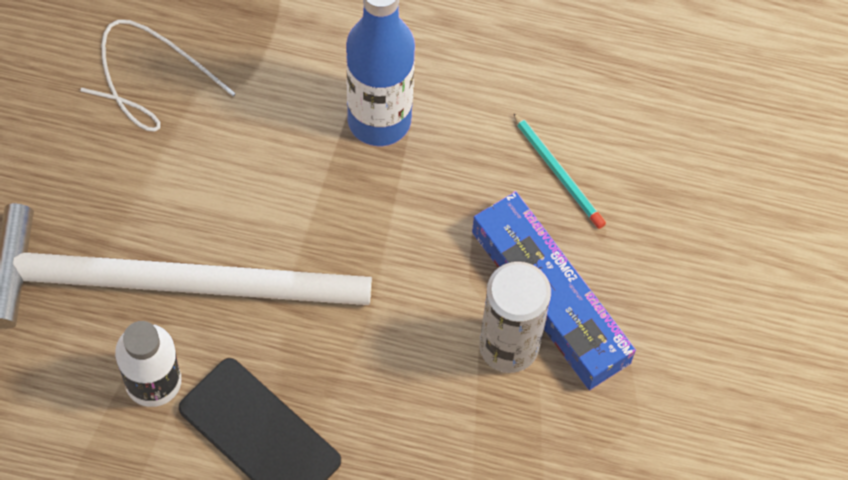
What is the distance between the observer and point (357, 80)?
5.854 feet

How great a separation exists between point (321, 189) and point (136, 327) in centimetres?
25.4

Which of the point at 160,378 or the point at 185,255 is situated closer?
the point at 160,378

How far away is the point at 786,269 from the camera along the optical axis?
72.75 inches

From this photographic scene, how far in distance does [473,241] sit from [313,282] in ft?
0.508

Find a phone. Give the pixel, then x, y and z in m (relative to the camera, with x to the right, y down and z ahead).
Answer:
(256,427), at (-0.145, 0.163, 1.766)

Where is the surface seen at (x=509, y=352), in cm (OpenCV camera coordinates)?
(7.3, 9.7, 175.0)

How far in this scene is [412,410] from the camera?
70.26 inches

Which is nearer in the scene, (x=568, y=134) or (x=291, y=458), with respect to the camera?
(x=291, y=458)

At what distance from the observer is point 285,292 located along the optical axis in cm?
180.4

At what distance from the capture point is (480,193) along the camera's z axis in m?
1.870

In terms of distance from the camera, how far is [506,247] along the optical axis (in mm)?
1809

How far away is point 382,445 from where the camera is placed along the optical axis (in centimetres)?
177.1

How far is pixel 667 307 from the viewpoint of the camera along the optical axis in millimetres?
1830

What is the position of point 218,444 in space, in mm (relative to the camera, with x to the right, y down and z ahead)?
(-177, 177, 1759)

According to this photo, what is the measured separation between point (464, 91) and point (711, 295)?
301mm

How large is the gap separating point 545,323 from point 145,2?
19.64 inches
